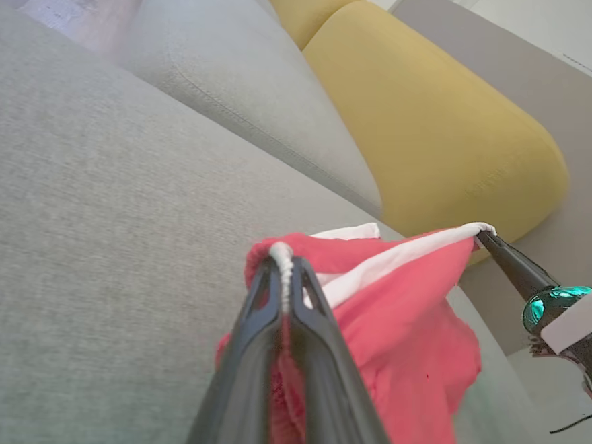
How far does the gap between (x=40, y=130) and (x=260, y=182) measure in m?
0.177

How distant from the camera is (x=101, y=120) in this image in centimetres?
20.5

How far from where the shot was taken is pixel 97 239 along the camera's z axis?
14.4 cm

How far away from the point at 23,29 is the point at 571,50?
5.289 ft

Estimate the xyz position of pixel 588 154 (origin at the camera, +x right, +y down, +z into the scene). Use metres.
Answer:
(0.722, -0.167, 0.820)

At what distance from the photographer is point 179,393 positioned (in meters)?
0.125

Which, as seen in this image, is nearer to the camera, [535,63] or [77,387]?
[77,387]

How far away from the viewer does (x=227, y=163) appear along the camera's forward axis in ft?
0.957

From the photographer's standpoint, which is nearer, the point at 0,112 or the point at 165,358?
the point at 165,358

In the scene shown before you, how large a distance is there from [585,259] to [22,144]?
1.001m

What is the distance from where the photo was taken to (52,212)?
13.6 cm

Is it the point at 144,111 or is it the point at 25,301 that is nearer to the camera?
the point at 25,301

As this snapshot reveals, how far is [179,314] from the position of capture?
0.149 meters

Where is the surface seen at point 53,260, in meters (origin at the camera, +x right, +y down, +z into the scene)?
(-0.096, 0.015, 0.124)

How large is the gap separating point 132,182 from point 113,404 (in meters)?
0.120

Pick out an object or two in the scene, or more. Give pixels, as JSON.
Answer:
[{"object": "garment", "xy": [404, 321]}]

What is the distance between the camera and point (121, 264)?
0.144 metres

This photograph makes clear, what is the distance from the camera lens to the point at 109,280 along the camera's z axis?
135 millimetres
